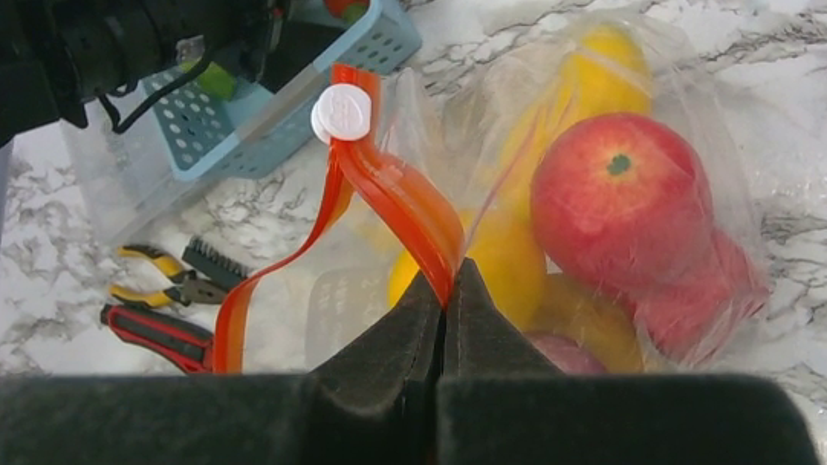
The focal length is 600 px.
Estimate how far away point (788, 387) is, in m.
0.354
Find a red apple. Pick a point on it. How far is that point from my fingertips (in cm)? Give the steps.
Where the fingertips would meet: pixel (451, 272), depth ≈ 14.9 cm
Red apple: pixel (619, 190), depth ≈ 24.9 cm
Forward = object depth - fingertip depth = 24.9 - 14.9 = 10.0 cm
Right of the fingertips ≈ 6.6 cm
Down from the fingertips ≈ -2.1 cm
Distance = sqrt(forward^2 + right^2 + down^2) = sqrt(10.0^2 + 6.6^2 + (-2.1)^2) = 12.2 cm
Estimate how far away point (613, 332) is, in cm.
28.6
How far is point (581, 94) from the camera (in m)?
0.314
